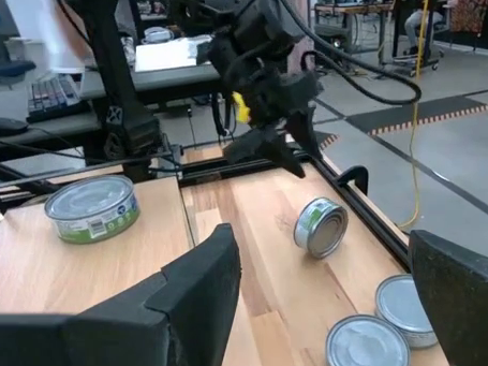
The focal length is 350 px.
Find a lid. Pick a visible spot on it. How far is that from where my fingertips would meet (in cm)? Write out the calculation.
Where the fingertips would meet: pixel (329, 243), depth: about 10.9 cm
Lid: pixel (368, 350), depth: about 35.9 cm
Forward = object depth - fingertip depth = 35.9 - 10.9 = 25.0 cm
Right of the fingertips: about 6.5 cm
Down from the fingertips: about 15.4 cm
Distance = sqrt(forward^2 + right^2 + down^2) = sqrt(25.0^2 + 6.5^2 + 15.4^2) = 30.1 cm
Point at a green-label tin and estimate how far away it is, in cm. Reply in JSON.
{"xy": [91, 208], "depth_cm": 33.8}
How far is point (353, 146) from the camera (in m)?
2.943
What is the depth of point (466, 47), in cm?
597.8
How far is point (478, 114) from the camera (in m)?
3.443
